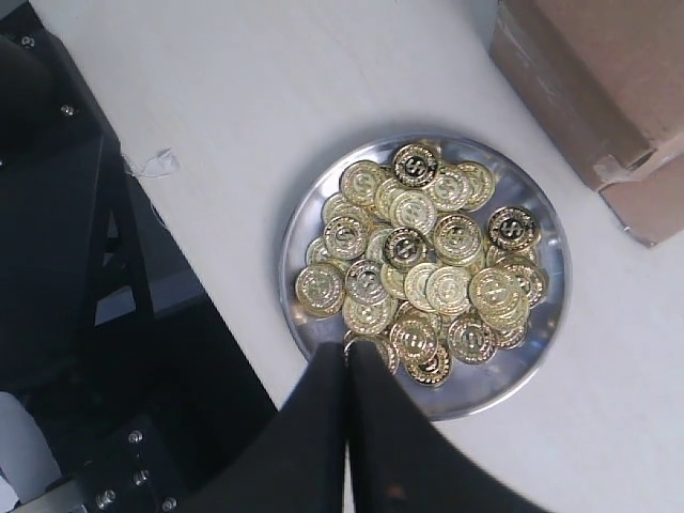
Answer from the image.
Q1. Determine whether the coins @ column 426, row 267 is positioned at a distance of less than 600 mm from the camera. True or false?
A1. True.

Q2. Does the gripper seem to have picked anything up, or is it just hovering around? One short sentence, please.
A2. Its dark tip is over the edge of the gold coins, but it isn't clearly holding any.

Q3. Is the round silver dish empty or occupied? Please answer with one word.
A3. Occupied

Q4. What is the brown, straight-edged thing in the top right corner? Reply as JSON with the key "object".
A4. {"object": "cardboard box"}

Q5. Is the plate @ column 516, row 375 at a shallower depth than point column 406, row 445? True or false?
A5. False.

